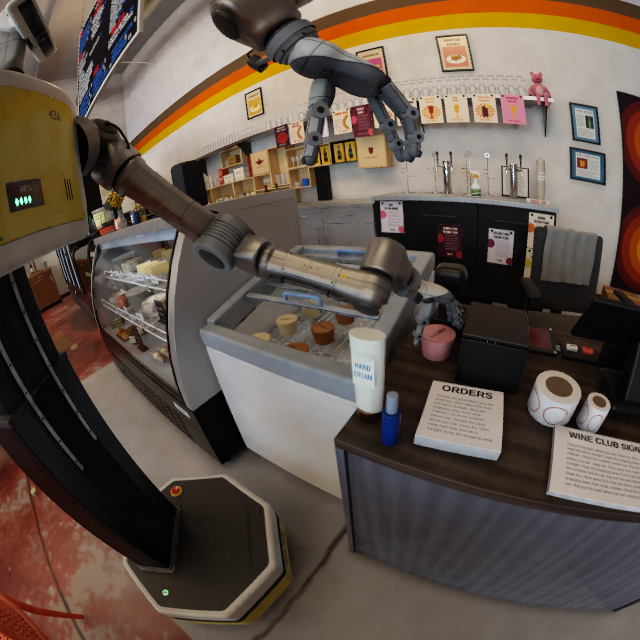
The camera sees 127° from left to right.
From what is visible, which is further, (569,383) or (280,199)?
(280,199)

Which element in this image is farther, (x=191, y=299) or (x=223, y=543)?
(x=191, y=299)

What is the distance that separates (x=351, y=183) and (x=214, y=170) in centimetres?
265.3

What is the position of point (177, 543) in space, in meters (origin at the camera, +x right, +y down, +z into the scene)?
(-0.444, 0.696, 0.628)

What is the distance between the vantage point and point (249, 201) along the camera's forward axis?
107.1 cm

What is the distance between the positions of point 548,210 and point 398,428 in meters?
2.151

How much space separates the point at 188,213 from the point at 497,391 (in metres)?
0.702

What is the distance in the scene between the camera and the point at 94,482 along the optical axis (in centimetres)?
42.2

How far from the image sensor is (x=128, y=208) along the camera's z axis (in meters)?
6.215

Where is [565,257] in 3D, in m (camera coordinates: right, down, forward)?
(1.227, -0.312, 1.047)

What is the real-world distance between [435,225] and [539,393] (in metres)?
2.054

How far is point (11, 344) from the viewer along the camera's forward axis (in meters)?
0.296

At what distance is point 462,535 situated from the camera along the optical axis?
0.426 metres

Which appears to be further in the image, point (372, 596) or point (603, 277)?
point (603, 277)

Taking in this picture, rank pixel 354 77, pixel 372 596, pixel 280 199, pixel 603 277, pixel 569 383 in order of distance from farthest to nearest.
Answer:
pixel 603 277 → pixel 280 199 → pixel 372 596 → pixel 569 383 → pixel 354 77

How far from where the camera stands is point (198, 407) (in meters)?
1.039

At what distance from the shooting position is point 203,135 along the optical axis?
405.5 cm

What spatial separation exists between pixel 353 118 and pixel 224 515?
325.9 cm

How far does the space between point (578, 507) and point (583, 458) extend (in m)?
0.093

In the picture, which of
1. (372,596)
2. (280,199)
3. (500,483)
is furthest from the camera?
(280,199)

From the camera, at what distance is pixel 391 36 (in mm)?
1953

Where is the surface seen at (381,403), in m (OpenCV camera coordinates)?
(0.108, 0.146, 0.483)

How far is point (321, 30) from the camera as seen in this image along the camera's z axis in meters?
2.245
